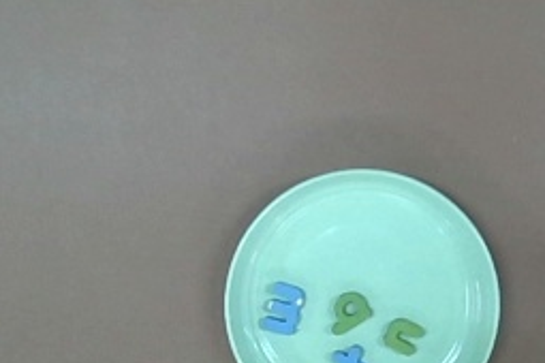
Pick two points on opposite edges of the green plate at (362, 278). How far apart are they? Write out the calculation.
Physical size ≈ 20.0 cm
Opposite edges: (225, 306), (499, 306)
Size in pixels = 499 - 225 = 274 px
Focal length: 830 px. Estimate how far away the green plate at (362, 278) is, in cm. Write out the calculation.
Distance from the camera = focal length * physical size / size in pixels = 830 * 20.0 / 274 = 60.6 cm
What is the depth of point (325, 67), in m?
0.617
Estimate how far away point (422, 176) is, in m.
0.623
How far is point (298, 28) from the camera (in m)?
0.615
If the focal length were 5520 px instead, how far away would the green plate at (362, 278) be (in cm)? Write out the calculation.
Distance from the camera = focal length * physical size / size in pixels = 5520 * 20.0 / 274 = 402.9 cm
